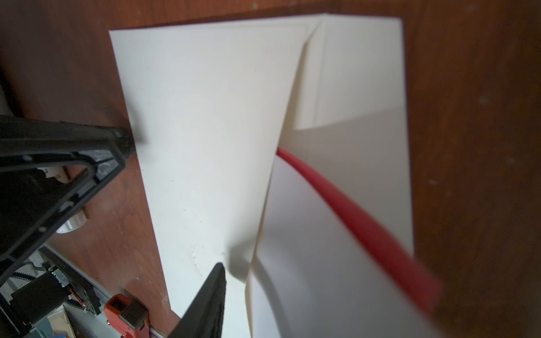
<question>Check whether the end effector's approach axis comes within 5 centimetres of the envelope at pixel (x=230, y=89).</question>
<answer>No</answer>
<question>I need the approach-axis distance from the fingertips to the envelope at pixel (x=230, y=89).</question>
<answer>1.5 centimetres</answer>
